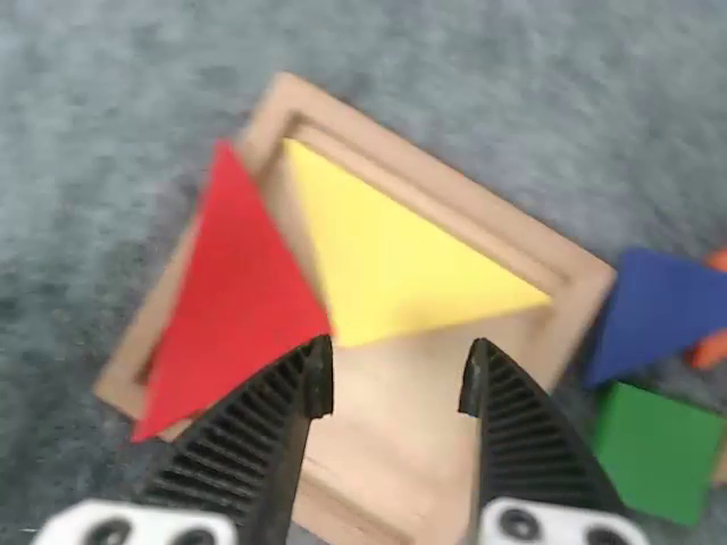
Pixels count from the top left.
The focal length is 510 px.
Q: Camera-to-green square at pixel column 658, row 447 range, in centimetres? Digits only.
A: 16.3
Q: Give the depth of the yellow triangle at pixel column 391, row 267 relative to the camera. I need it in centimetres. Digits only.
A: 17.1
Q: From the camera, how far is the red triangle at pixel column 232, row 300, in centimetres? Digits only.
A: 17.2
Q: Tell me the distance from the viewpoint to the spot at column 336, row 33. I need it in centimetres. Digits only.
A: 18.3
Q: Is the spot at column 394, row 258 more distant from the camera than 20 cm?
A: No.
